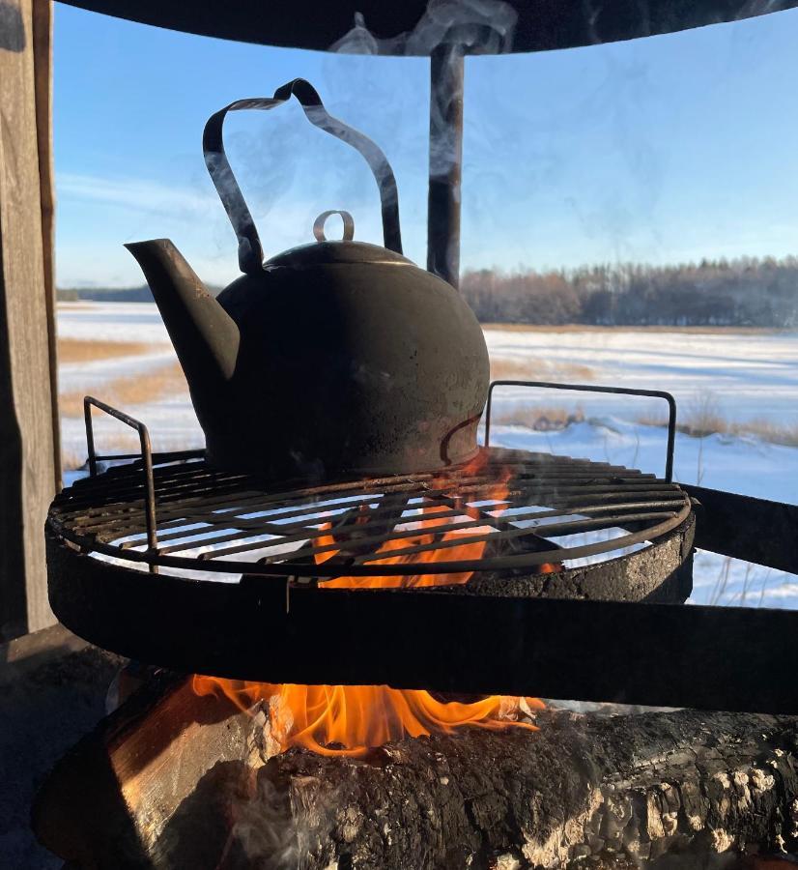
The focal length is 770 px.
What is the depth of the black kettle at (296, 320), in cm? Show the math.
Opposite edges: (237, 100), (382, 475)
Actual size ≈ 27.0 cm
Size in pixels = √((382 - 237)² + (475 - 100)²) = 402 px
Depth = focal length × actual size / size in pixels = 770 × 27.0 / 402 = 51.7 cm
